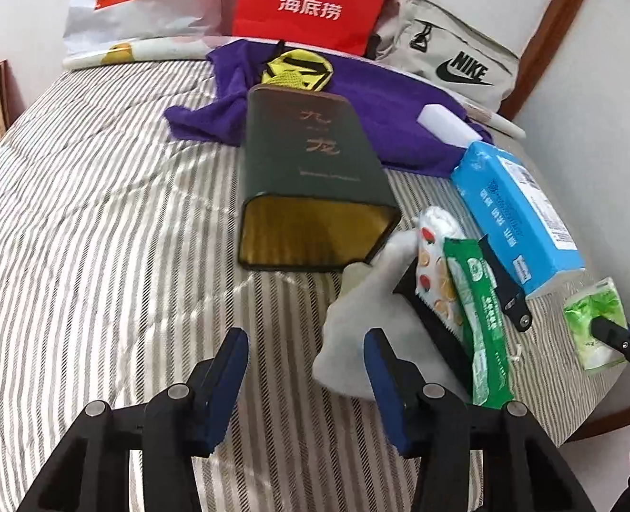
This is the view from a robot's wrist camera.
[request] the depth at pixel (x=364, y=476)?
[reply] 119 millimetres
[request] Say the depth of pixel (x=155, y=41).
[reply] 275 millimetres
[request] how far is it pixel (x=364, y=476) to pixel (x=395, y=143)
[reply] 254 millimetres
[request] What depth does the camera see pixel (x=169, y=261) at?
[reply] 156 millimetres
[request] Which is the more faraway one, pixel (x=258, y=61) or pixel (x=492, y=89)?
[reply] Pixel (x=492, y=89)
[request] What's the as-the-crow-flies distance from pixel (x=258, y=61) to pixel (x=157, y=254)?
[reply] 284 millimetres
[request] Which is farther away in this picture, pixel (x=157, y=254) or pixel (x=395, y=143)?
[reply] Pixel (x=395, y=143)
